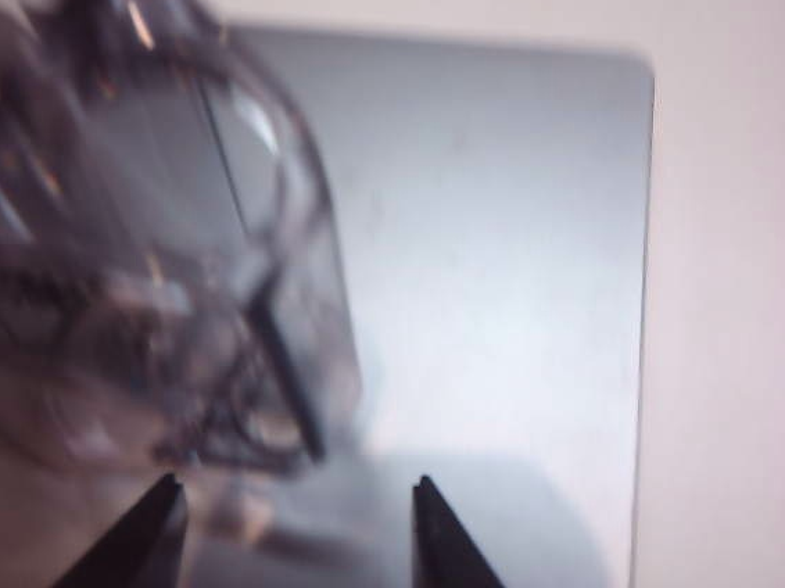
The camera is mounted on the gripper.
**Is the laptop lid seen at (491, 241) positioned less than 20cm from the arm's fingertips?
[A] No
[B] Yes**
B

**Project the fingertip-to-blurred cup seen at (146, 271) vector onto the approach axis: how long is it?
[A] 12.6cm
[B] 5.9cm
[C] 8.6cm
[D] 18.4cm**
C

**Which direction and how far sideways to align the fingertips with the blurred cup seen at (146, 271)?
[A] right: 5.3cm
[B] left: 5.3cm**
B

